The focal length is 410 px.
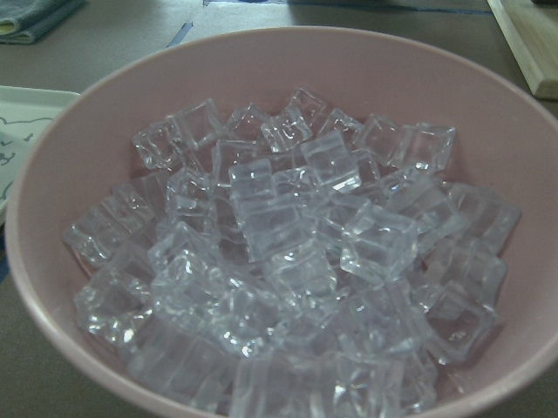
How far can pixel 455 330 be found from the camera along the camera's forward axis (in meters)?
0.150

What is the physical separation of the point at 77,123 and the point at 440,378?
0.171 metres

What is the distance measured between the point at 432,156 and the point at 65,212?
0.170 meters

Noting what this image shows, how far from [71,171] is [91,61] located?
0.951ft

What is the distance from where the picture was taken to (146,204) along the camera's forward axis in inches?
6.92

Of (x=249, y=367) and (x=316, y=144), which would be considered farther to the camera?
(x=316, y=144)

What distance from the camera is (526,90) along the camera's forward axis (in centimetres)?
35.0

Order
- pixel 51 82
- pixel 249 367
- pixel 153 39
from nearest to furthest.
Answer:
pixel 249 367, pixel 51 82, pixel 153 39

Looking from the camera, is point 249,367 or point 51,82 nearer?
point 249,367

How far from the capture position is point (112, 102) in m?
0.183

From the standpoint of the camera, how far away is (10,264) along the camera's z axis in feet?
0.369

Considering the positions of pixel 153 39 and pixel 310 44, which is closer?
pixel 310 44

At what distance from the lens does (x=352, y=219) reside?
0.568ft

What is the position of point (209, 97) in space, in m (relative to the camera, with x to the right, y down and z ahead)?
(-0.038, -0.061, 0.219)

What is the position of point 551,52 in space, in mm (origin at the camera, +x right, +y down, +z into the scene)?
(243, -142, 360)

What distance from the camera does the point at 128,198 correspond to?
0.169 m

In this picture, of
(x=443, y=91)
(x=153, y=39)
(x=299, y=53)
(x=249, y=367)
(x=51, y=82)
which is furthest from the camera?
(x=153, y=39)

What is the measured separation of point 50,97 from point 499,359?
367 mm

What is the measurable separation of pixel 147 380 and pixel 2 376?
0.394 feet

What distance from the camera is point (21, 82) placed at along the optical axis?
0.371 meters

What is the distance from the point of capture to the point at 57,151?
6.15 inches

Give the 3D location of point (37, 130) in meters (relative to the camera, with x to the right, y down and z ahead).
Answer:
(-0.191, -0.064, 0.320)

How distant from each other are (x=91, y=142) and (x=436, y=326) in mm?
159
